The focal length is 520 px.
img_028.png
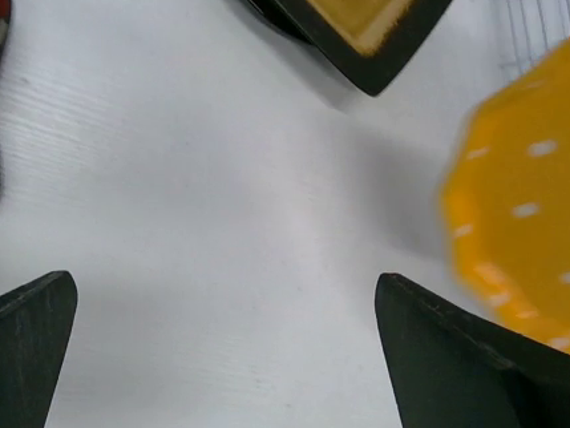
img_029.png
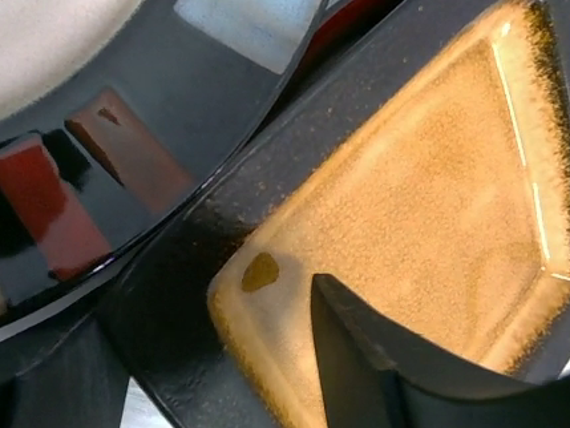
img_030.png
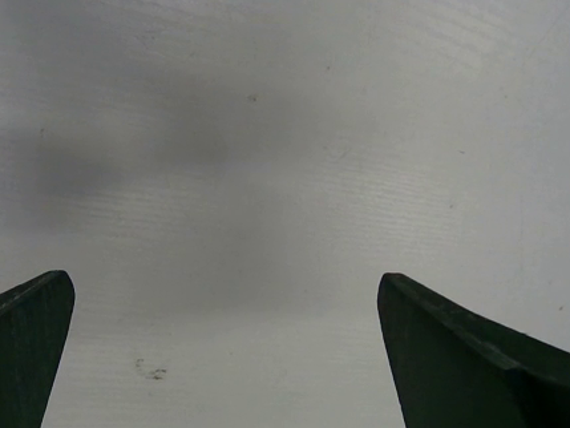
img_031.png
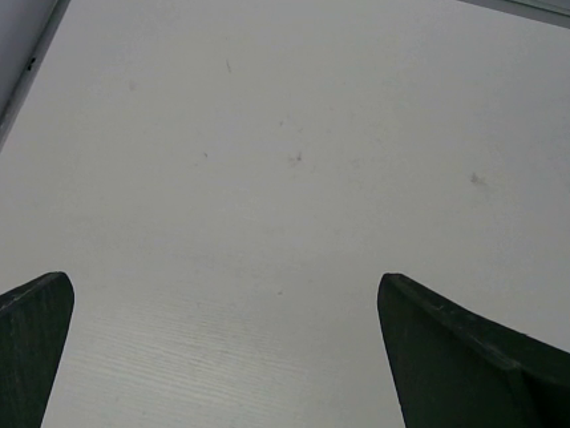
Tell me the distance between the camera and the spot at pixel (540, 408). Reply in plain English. Somewhere near 72 mm.
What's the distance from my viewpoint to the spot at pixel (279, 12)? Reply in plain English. About 611 mm from the camera.
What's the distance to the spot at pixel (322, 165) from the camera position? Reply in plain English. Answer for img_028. Around 394 mm.
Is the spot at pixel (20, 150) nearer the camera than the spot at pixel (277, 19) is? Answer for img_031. yes
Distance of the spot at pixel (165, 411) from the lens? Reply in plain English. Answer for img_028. The depth is 335 mm.
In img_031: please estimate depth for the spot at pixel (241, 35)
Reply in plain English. Approximately 588 mm.
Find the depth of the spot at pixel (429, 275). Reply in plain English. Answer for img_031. The spot at pixel (429, 275) sits about 505 mm away.
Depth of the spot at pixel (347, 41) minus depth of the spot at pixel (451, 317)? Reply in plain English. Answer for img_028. Just about 254 mm.
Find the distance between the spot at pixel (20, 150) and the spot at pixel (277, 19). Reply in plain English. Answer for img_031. I get 320 mm.
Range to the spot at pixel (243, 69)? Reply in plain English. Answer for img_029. Roughly 113 mm from the viewpoint.
